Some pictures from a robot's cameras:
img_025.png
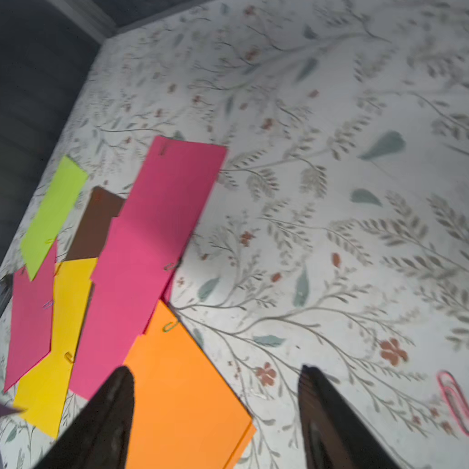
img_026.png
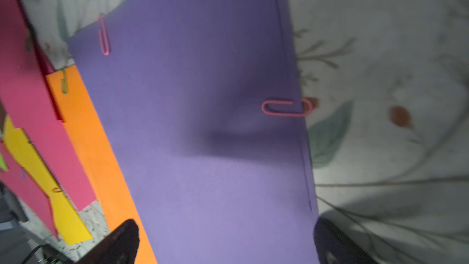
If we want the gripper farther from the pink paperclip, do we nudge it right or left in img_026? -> Right
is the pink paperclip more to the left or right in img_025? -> Right
